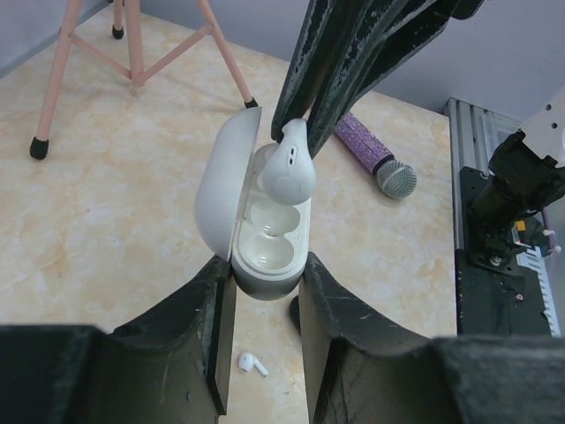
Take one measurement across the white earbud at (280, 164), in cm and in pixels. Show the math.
True size: about 1.5 cm
Edge pixels: (264, 167), (311, 159)
Size in the image = sqrt((311 - 264)^2 + (167 - 159)^2) = 48 px
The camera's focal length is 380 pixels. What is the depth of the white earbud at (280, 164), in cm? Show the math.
Depth = focal length * true size / size in the image = 380 * 1.5 / 48 = 11.9 cm
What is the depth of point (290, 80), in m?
0.11
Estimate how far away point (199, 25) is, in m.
0.78
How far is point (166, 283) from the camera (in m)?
0.41
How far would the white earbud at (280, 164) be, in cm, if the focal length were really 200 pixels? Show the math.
Depth = focal length * true size / size in the image = 200 * 1.5 / 48 = 6.2 cm
